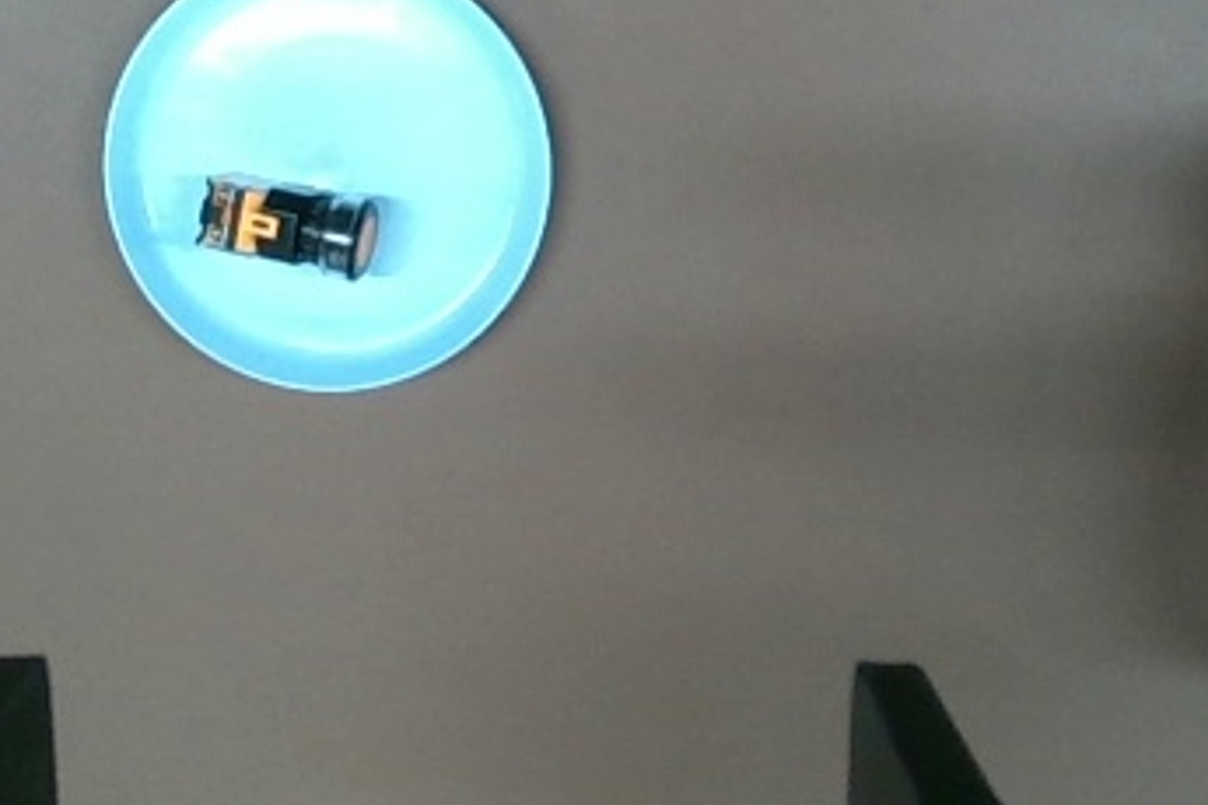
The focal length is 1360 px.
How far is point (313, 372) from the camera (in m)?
0.577
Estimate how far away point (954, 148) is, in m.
0.577
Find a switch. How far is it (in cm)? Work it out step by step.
Location: (285, 229)
Edge pixels: (200, 212), (376, 241)
Size in the image = sqrt((376 - 200)^2 + (241 - 212)^2) = 178 px
True size: about 7.2 cm
Distance = focal length * true size / size in the image = 1360 * 7.2 / 178 = 55.0 cm
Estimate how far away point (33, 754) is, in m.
0.147
